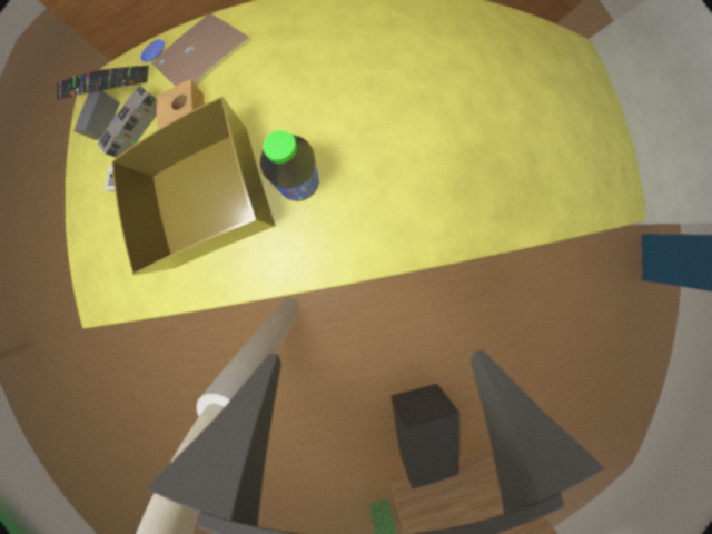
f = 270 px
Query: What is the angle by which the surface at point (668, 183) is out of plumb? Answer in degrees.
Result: 0 deg.
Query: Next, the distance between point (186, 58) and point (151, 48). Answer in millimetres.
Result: 139 millimetres.
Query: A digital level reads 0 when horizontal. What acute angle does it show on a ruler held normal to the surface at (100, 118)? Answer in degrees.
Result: 0 deg.
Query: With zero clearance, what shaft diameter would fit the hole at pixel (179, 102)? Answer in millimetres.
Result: 29 millimetres.
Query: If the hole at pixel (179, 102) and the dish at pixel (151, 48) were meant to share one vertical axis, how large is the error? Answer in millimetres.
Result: 242 millimetres.
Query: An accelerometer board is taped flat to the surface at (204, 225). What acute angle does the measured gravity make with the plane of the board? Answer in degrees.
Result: 90 deg.
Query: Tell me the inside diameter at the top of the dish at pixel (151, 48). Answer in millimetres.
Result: 54 millimetres.
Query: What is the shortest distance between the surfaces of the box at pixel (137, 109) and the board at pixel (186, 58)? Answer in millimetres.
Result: 38 millimetres.
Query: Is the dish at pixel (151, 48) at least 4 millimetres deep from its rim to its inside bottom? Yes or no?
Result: Yes.
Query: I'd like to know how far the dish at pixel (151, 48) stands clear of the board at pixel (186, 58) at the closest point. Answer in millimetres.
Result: 10 millimetres.
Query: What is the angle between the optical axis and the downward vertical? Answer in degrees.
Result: 7 deg.
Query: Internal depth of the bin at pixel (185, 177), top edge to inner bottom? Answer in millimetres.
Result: 107 millimetres.
